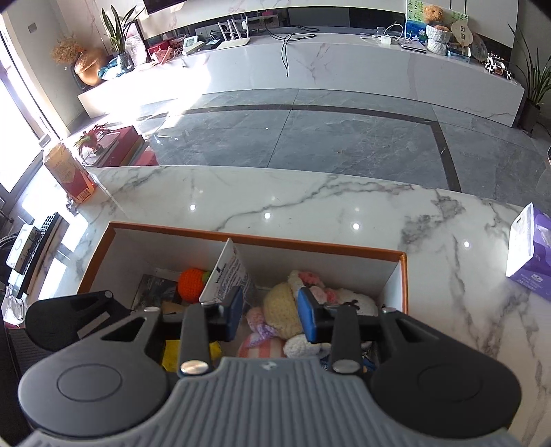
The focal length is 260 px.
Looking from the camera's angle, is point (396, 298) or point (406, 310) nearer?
point (406, 310)

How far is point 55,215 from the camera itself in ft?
1.429

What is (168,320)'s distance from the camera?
8.6 centimetres

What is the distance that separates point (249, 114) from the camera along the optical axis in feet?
4.173

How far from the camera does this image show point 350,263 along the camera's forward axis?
0.666 ft

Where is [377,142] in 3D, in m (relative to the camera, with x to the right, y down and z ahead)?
(0.460, -0.390, 1.004)

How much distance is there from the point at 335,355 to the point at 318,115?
1279 mm

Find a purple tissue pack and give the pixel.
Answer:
[530, 254]

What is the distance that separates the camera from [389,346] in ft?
0.215

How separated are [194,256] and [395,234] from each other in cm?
24.9

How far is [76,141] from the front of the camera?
0.642 meters

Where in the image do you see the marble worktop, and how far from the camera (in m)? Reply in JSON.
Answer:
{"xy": [310, 206], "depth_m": 0.360}

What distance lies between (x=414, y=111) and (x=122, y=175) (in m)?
1.348

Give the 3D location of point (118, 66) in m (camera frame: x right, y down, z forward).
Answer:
(-1.173, -1.275, 1.411)

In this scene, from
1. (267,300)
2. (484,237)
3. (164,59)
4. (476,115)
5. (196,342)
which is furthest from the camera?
(164,59)

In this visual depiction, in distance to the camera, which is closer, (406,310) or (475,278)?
(406,310)

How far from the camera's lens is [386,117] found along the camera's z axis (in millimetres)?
1097

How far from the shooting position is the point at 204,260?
10.28 inches

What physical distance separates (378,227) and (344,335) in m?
0.280
